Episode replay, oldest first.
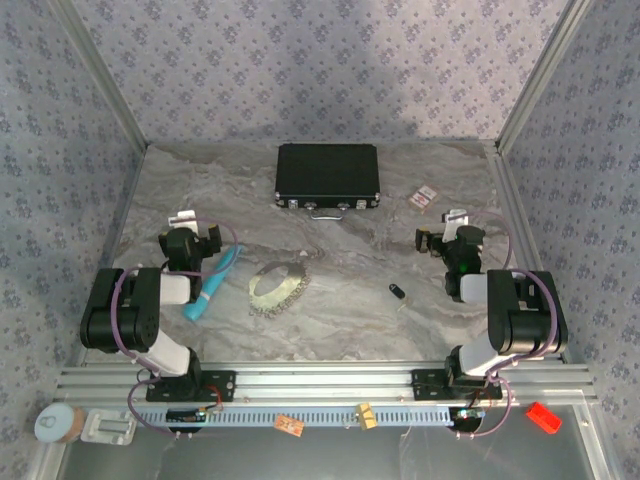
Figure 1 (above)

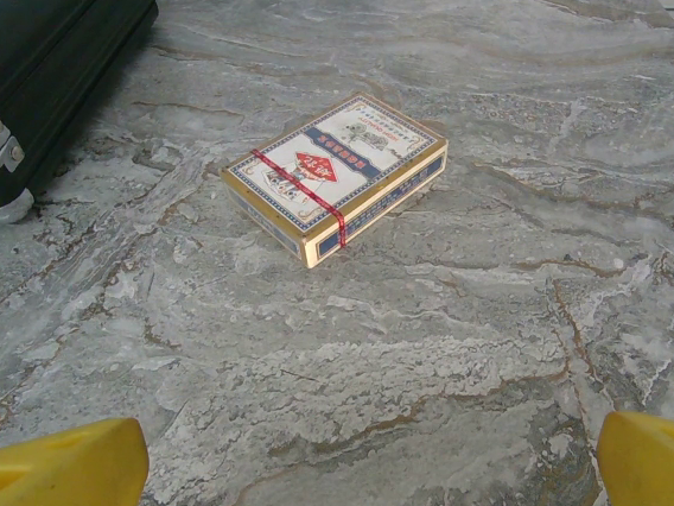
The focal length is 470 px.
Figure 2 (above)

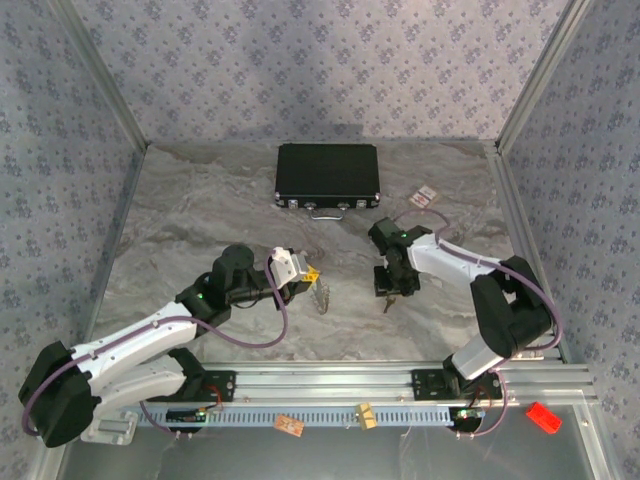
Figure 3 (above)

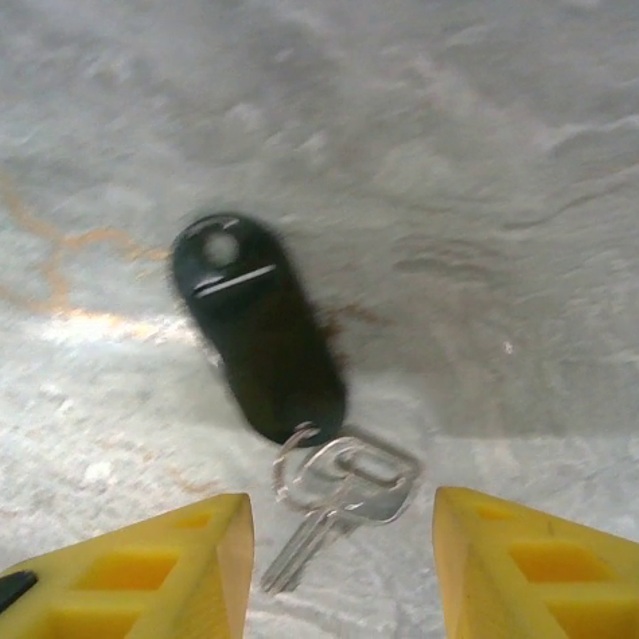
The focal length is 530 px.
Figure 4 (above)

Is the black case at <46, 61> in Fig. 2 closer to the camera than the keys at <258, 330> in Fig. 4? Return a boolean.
False
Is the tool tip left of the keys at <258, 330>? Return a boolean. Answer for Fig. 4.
False
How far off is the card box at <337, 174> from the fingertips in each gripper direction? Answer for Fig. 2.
1.4 cm to the left, 2.1 cm up and 12.8 cm forward
